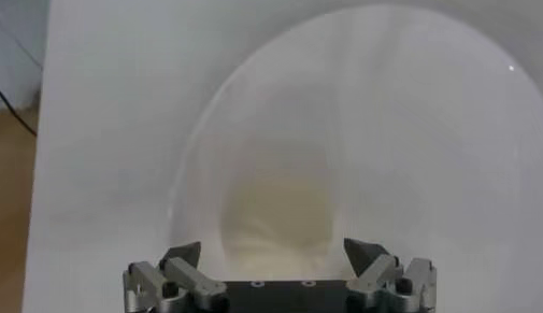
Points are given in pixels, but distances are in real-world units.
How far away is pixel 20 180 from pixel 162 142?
77.1cm

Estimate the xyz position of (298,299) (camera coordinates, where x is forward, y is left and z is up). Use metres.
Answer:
(0.150, -0.011, -0.061)

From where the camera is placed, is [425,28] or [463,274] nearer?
[425,28]

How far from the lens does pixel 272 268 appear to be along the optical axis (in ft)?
0.86

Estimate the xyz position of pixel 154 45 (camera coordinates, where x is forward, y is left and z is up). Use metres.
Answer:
(0.241, 0.080, 0.076)

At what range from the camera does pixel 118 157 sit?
24.0cm

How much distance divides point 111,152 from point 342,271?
0.19 metres

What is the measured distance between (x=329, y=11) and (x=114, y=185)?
0.652 feet

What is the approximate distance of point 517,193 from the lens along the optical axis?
0.950 ft

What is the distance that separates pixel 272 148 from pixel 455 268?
182 millimetres

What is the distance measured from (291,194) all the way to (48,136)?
0.17 m

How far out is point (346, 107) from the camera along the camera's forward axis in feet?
0.87

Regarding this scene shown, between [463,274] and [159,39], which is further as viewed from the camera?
[463,274]

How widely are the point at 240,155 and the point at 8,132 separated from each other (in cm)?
80.4

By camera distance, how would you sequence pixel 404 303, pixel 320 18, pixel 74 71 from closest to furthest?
pixel 404 303 < pixel 74 71 < pixel 320 18

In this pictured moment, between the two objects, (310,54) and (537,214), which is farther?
(537,214)

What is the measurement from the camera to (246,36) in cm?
25.4

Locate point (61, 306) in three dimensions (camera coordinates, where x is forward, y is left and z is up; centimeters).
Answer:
(23.6, 14.6, -10.4)

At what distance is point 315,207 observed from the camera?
0.27 metres

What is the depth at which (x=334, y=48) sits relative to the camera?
0.795 feet

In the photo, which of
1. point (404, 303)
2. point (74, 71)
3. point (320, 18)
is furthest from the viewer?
point (320, 18)

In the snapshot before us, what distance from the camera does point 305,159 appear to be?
0.26 meters

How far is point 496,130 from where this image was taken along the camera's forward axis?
281 millimetres
